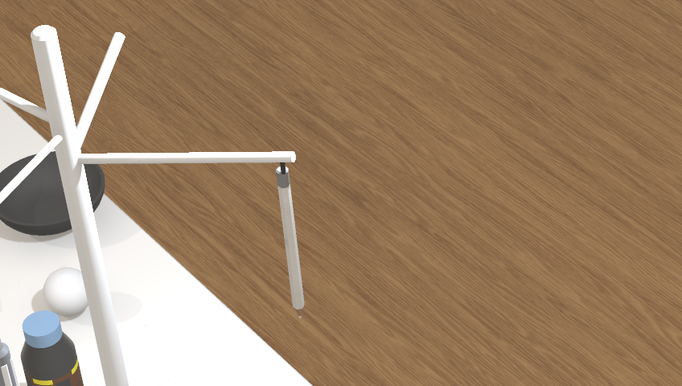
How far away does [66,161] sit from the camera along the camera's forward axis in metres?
1.301

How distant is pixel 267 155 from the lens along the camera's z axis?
1.247 metres

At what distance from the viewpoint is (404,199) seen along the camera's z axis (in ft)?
9.613

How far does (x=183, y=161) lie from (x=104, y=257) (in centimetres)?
54.7

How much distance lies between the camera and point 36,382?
160.0 cm

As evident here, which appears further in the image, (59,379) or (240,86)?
(240,86)

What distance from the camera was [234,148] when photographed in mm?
3054

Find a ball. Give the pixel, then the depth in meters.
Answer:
(65, 292), 1.716 meters

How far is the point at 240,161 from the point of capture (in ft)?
4.121

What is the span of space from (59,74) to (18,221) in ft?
1.977

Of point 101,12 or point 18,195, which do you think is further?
point 101,12

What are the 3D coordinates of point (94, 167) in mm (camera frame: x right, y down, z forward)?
(-230, -24, 1856)

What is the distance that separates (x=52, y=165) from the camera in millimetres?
1878

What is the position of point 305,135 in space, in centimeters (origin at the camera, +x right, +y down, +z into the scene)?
(-5.5, -8.9, 306.5)

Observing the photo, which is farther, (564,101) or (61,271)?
(564,101)

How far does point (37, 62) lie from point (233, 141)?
181.4cm

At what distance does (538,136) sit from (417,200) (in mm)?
231

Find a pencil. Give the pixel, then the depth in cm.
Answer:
[290,240], 129.0 cm

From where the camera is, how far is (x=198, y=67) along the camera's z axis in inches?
126.89
